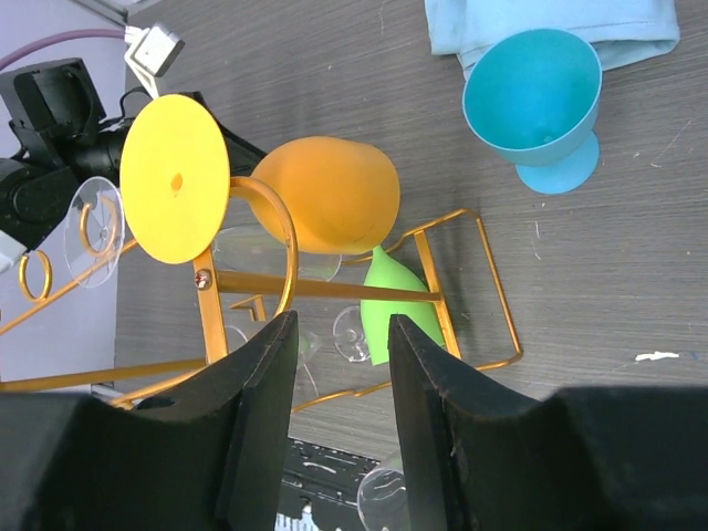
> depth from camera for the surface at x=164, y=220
It's about 20.3cm away.
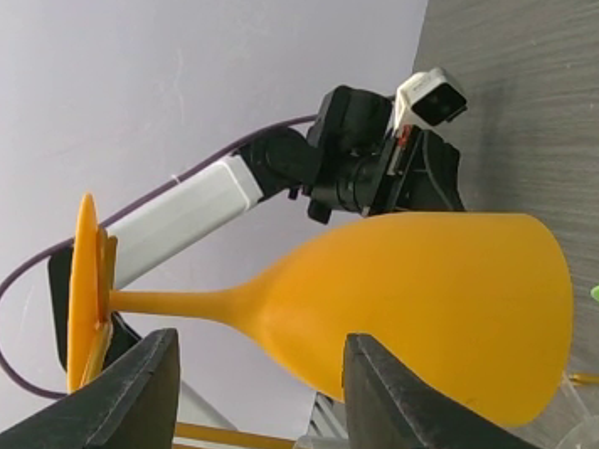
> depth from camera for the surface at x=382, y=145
It's about 66.0cm away.
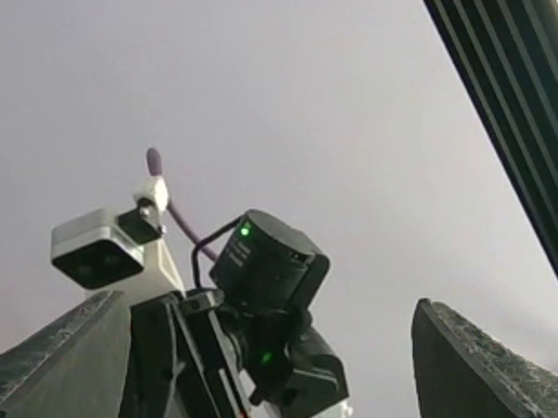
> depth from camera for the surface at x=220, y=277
It's about 48.0cm away.
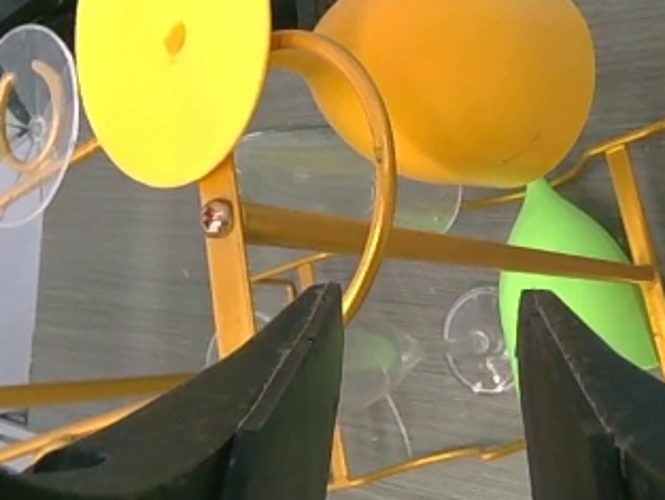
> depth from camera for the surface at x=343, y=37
It's about 25.4cm away.
